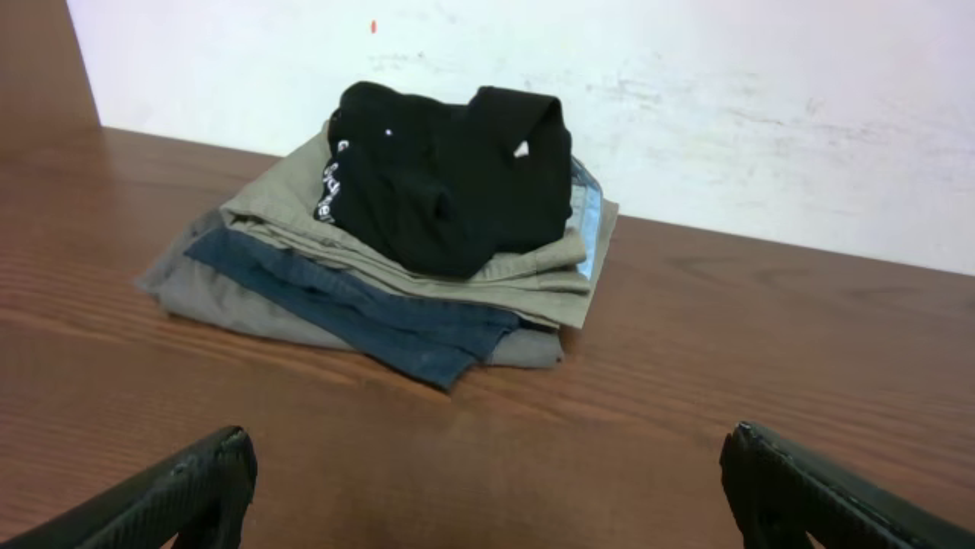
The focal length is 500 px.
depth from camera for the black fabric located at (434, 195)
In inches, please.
13.3 in.
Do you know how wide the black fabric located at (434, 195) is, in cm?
19.3 cm.
